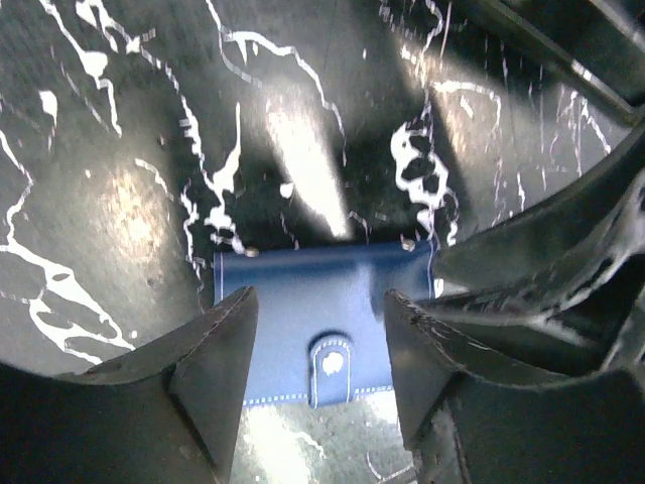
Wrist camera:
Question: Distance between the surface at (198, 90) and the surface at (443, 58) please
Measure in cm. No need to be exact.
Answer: 10 centimeters

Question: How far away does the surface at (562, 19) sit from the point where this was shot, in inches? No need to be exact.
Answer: 5 inches

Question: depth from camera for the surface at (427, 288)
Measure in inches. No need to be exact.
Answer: 8 inches

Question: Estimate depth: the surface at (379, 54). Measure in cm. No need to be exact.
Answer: 16 centimeters

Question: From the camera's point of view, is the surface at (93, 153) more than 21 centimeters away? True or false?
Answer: false

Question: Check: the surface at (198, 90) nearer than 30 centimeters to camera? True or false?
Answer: true

